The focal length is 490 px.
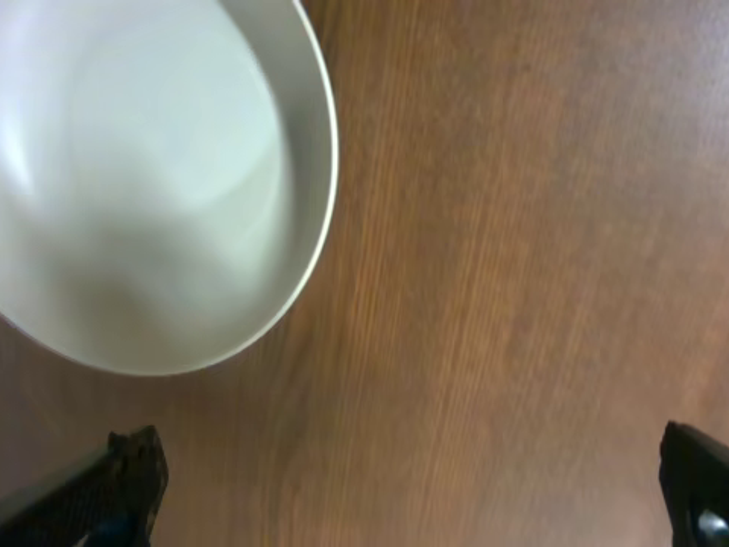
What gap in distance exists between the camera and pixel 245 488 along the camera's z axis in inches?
11.58

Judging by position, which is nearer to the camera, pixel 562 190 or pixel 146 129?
pixel 562 190

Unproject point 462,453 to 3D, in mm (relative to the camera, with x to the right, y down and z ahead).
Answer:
(51, 94, 253)

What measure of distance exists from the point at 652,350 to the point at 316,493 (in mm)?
194

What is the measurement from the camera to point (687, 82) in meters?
0.185

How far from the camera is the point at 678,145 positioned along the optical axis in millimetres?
191

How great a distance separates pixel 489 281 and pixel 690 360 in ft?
0.321

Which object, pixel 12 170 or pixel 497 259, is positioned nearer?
pixel 497 259

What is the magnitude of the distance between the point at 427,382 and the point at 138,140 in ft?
0.619

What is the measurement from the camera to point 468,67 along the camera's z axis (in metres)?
0.204

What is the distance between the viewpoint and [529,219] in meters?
0.214

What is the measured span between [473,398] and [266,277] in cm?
11.9

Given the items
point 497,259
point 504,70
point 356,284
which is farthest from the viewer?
point 356,284

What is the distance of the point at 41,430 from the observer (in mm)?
323

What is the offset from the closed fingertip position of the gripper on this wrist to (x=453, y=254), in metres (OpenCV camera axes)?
(0.035, -0.043, 0.132)

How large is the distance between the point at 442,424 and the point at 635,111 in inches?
6.72

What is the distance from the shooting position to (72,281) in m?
0.261

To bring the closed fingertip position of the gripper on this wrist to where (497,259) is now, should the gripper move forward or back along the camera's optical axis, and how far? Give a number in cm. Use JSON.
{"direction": "forward", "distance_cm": 12.7}

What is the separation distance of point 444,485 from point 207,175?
0.202 meters

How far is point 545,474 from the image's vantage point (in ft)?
0.804

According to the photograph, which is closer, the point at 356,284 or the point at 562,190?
the point at 562,190

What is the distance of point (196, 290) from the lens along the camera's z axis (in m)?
0.265

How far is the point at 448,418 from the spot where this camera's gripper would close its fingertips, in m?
0.164

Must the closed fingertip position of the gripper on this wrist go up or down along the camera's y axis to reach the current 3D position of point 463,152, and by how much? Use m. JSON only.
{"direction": "up", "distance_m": 0.087}

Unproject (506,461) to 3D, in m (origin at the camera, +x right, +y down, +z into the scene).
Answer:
(0.073, 0.097, 0.248)

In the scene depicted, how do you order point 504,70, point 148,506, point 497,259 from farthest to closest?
point 497,259, point 504,70, point 148,506

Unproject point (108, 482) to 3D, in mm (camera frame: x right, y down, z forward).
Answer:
(-41, 34, 82)
